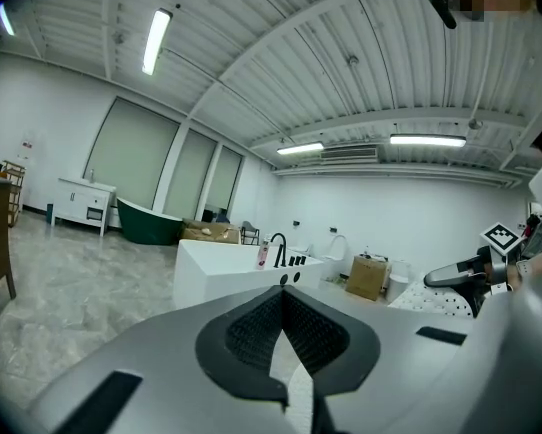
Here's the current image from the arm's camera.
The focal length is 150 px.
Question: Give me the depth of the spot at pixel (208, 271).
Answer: About 0.83 metres.

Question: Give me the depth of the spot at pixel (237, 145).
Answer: About 4.09 metres.

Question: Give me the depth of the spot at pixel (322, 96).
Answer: About 1.91 metres.

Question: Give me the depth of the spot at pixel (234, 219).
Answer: About 4.35 metres.

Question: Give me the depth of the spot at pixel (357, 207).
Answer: About 3.43 metres.

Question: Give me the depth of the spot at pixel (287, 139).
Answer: About 3.12 metres.

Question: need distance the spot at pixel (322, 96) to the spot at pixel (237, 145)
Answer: About 2.83 metres.

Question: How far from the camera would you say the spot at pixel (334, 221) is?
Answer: About 3.79 metres.

